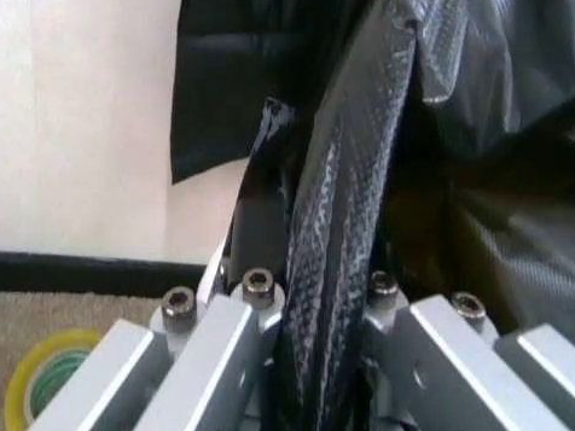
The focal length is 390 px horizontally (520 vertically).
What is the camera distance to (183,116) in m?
0.354

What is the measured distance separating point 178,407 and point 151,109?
0.388 meters

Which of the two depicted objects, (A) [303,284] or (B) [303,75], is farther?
(B) [303,75]

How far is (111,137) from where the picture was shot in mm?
417

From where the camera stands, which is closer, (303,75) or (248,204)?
(248,204)

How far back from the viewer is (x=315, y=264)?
100 millimetres

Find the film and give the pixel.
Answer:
(319,307)

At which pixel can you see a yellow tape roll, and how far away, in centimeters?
(48,382), 41.6 centimeters

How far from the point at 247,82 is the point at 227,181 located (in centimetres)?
13.5

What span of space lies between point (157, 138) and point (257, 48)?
0.146 m

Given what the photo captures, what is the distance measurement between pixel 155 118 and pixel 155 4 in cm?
9.6

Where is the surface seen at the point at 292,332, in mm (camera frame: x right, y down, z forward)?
(1, 22, 99)

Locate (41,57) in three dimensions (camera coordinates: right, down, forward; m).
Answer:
(-0.237, -0.114, 0.355)

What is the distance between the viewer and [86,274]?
499 mm

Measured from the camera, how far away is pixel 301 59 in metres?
0.405

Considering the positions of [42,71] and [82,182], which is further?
[82,182]

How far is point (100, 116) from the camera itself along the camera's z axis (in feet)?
1.317

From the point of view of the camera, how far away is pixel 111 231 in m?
0.483

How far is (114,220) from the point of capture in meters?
0.475
